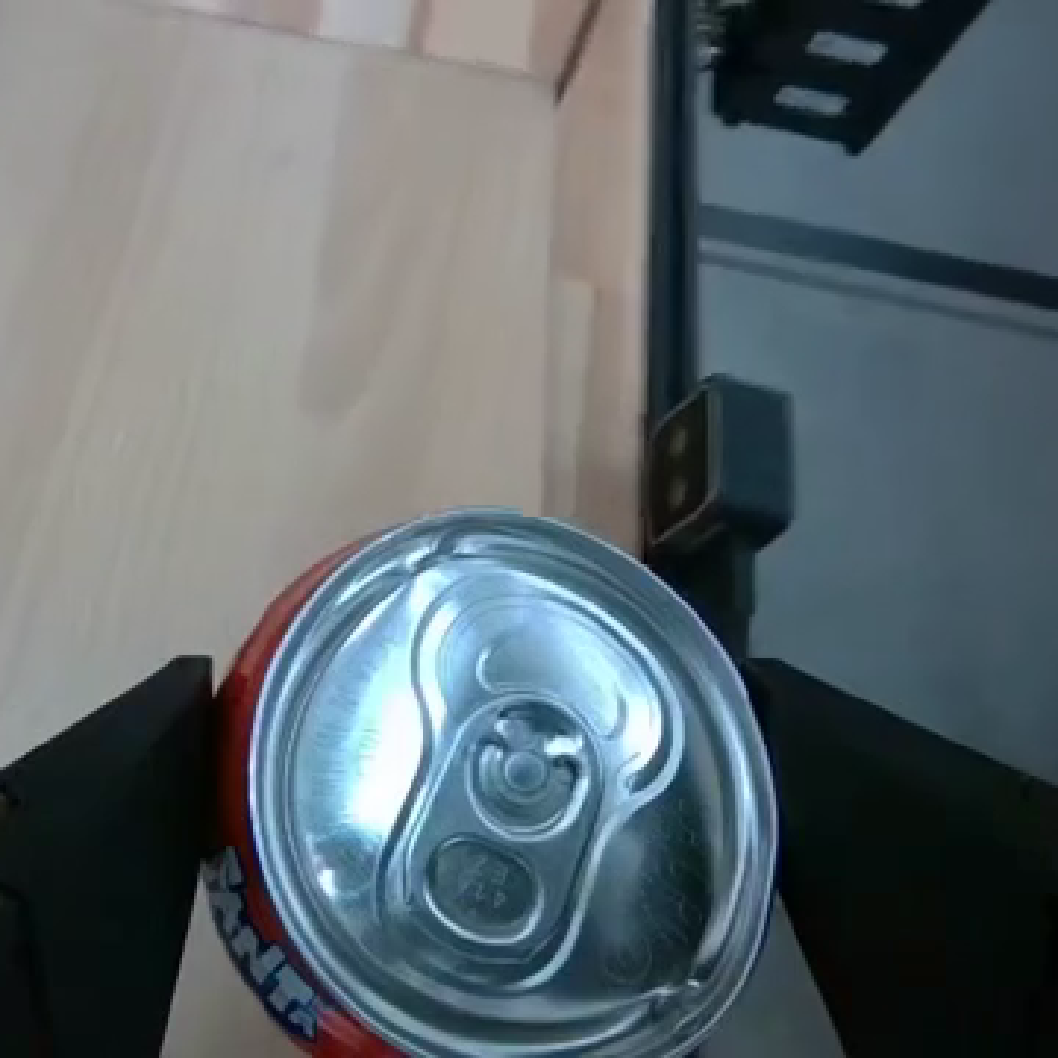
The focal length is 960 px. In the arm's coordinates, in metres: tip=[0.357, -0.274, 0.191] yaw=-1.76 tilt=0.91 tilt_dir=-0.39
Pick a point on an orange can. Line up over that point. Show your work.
Orange can: pixel (489, 794)
Going straight down, the gripper lands at: (478, 709)
Offset right in the picture ≈ -0.002 m
Offset up in the picture ≈ -0.013 m
Picture right, in the arm's axes = (cos(yaw), sin(yaw)) = (cos(-1.76), sin(-1.76)) = (-0.188, -0.982)
Picture up, in the arm's axes = (-sin(yaw), cos(yaw)) = (0.982, -0.188)
Move = offset right × picture right + offset up × picture up = -0.002 × (-0.188, -0.982) + (-0.013) × (0.982, -0.188) = (-0.012, 0.004) m
New position = tip + move = (0.357, -0.274) + (-0.012, 0.004) = (0.345, -0.270) m
Distance to move = √((-0.012)² + 0.004²) = 0.013 m
Lined up to begin with (within 0.02 m)? 0.013 < 0.02, so yes
